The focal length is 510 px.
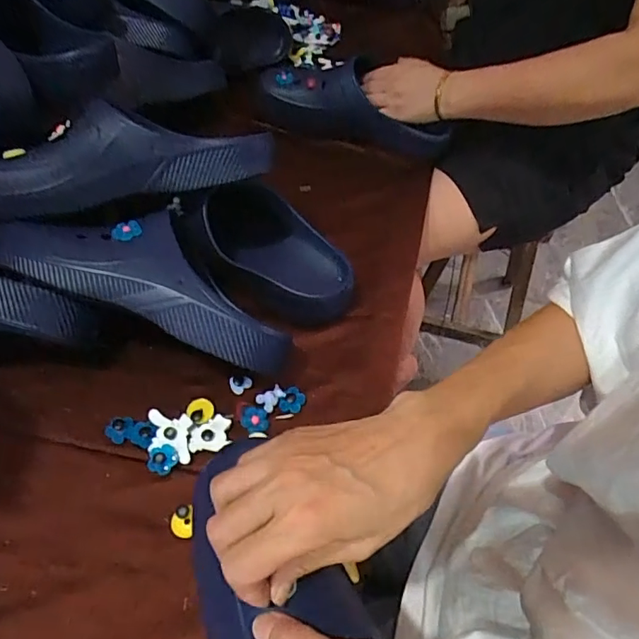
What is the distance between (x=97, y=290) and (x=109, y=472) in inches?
6.21

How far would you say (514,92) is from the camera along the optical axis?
597 mm

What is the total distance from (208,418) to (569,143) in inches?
23.06

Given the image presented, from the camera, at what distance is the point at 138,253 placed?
0.44 m

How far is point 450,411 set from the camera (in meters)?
0.28

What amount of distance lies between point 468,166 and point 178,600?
2.027 ft

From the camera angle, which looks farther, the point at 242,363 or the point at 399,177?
the point at 399,177

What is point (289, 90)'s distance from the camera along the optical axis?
0.73 m

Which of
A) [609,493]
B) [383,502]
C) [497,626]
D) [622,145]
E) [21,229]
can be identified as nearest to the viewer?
[383,502]

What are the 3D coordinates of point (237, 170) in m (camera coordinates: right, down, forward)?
(-0.077, -0.139, 0.473)

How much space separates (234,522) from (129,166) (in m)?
0.34

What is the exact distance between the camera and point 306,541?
23.5 centimetres

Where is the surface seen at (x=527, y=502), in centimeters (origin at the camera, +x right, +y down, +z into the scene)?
(18.0, 15.8, 43.8)

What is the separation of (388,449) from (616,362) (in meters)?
0.20

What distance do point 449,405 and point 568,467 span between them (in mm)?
120

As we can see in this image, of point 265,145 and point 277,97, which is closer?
point 265,145

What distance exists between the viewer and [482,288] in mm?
1491

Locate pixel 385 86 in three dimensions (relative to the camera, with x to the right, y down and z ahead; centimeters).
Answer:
(9.2, -32.3, 70.1)

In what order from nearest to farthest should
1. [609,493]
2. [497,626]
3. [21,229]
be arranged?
[609,493] < [497,626] < [21,229]

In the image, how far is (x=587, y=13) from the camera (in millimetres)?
975

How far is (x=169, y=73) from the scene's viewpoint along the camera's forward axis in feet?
2.27

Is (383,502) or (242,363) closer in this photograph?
(383,502)

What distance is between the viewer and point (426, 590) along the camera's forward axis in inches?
18.55
